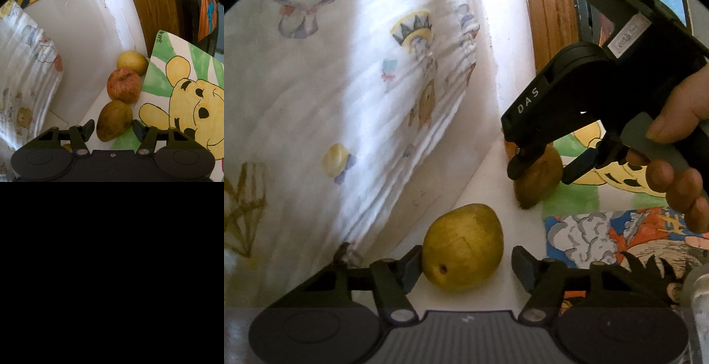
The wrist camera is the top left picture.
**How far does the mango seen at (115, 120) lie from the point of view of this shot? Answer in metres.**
0.142m from the camera.

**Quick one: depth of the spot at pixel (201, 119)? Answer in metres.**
0.131m, roughly.

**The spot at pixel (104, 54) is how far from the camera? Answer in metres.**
Maybe 0.214m.

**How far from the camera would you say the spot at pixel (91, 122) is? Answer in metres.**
0.120m from the camera.

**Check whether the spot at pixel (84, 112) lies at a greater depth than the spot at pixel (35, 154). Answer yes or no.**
Yes

